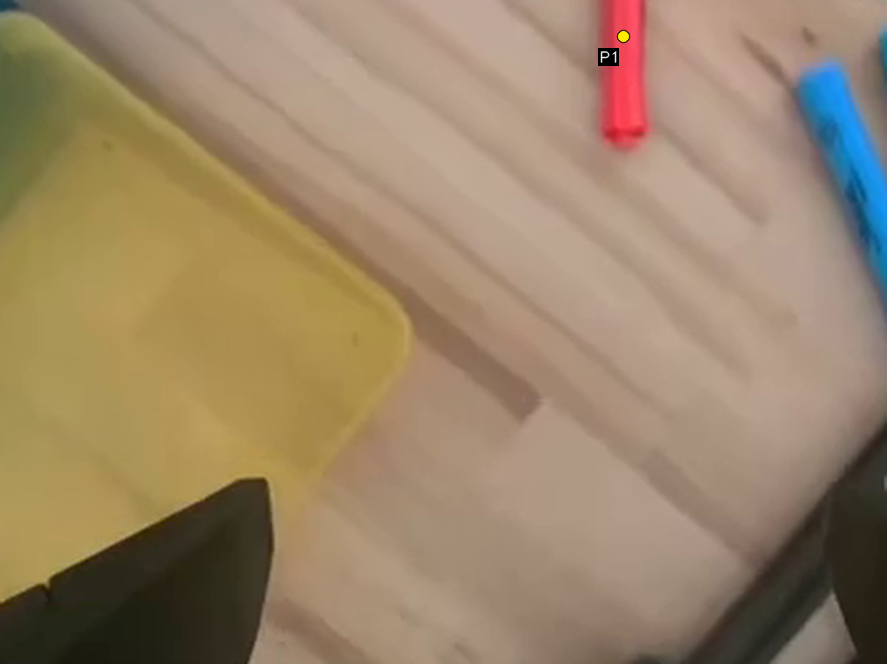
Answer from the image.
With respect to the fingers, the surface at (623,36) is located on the right.
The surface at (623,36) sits 12.5 in from the camera.
